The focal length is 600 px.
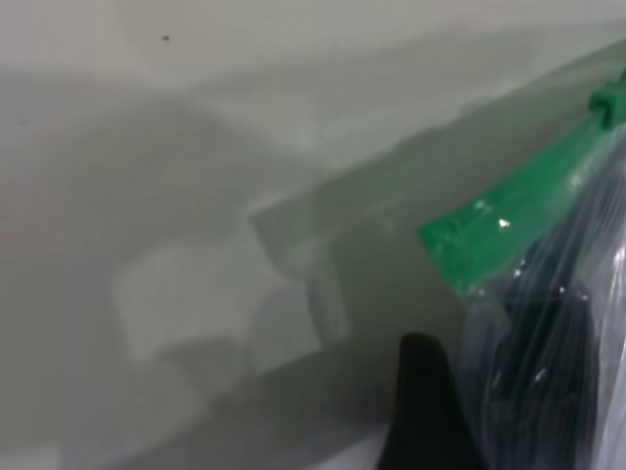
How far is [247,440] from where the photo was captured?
12.3 cm

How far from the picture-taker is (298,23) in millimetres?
128

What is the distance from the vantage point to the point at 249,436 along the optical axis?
123mm

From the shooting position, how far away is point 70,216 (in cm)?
10.4

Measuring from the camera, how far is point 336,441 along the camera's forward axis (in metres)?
0.135
